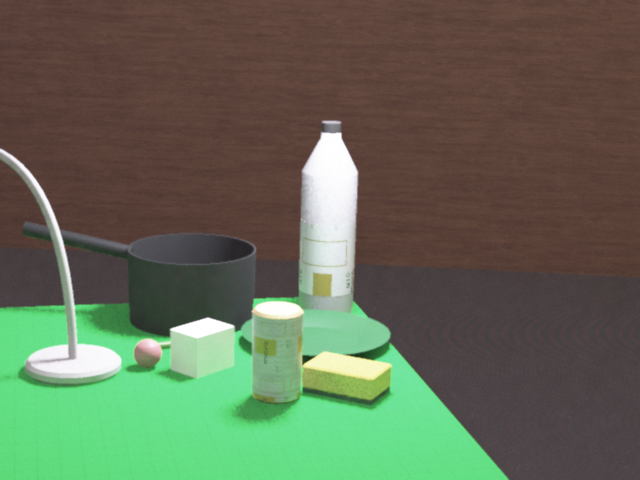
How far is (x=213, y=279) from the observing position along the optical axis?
1908mm

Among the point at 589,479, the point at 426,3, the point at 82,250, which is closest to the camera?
the point at 589,479

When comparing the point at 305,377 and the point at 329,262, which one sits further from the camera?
the point at 329,262

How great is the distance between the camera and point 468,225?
511.8 cm

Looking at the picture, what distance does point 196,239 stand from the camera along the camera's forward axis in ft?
6.843

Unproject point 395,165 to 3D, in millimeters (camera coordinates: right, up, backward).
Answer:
(300, 296, -5082)

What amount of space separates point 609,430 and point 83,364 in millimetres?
2127

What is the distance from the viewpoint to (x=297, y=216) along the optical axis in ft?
16.927

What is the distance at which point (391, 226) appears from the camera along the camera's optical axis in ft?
16.869

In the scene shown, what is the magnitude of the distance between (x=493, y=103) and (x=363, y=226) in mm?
712

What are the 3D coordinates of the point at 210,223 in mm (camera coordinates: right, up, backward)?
(-445, 67, -5192)

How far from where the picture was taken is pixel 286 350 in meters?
1.648

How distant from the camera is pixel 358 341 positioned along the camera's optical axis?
1918 millimetres

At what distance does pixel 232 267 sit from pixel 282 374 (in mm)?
310

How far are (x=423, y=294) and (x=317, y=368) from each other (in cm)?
310.6

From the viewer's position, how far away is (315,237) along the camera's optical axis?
2002mm

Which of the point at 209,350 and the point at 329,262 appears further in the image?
the point at 329,262
